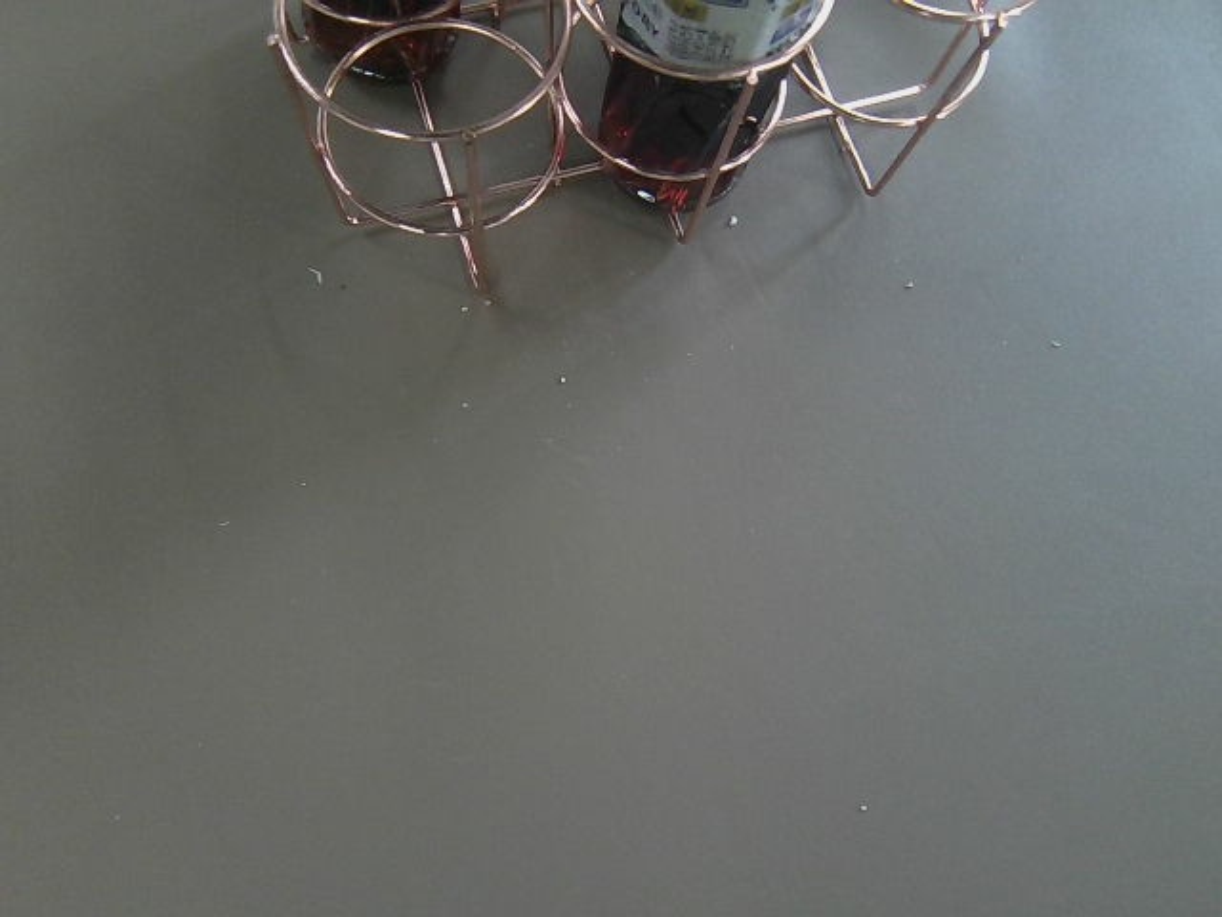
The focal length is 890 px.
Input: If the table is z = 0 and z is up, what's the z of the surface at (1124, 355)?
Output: It's 0.0 cm up.
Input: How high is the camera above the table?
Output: It's 34.7 cm up.
